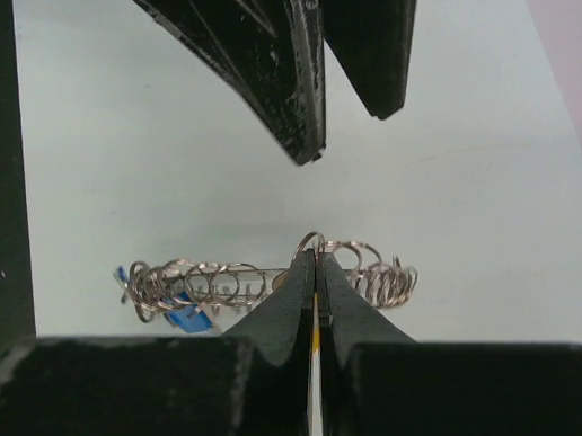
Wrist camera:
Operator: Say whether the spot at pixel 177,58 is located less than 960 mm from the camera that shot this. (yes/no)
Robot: yes
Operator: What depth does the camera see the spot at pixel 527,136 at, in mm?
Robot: 577 mm
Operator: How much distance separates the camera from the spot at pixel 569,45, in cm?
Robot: 62.2 cm
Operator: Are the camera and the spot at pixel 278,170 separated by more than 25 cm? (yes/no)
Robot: yes
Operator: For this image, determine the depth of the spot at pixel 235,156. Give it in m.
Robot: 0.405 m
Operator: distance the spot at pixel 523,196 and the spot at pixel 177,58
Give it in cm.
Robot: 44.0 cm
